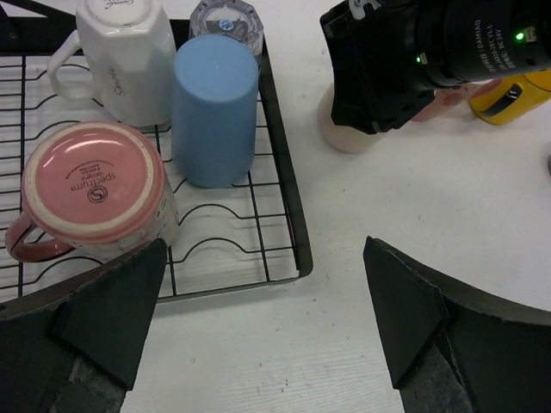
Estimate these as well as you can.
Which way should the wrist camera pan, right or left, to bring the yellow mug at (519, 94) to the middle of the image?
right

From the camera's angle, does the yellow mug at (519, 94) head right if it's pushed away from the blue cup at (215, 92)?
yes

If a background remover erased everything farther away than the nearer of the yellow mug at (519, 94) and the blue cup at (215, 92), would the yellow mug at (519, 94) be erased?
yes

